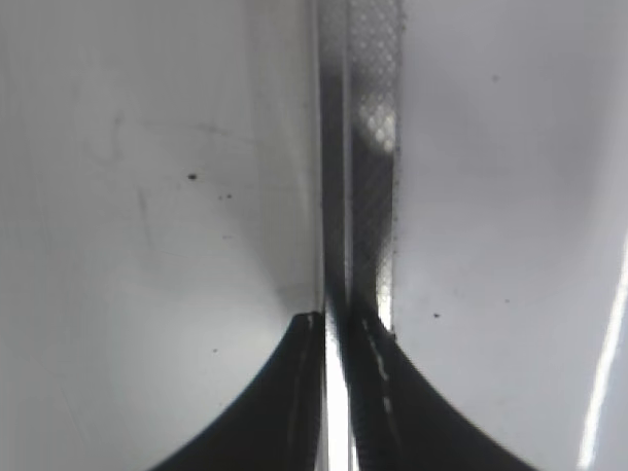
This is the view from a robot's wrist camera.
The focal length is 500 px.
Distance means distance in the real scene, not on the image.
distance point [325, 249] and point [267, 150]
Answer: Roughly 2.8 centimeters.
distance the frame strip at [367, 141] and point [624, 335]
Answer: Roughly 8.7 centimeters.
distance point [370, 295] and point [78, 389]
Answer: Roughly 8.2 centimeters.
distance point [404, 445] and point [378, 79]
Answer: Roughly 7.1 centimeters.
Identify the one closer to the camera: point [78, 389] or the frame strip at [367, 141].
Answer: The frame strip at [367, 141] is nearer the lens.
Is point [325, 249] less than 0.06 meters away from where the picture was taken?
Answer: No.
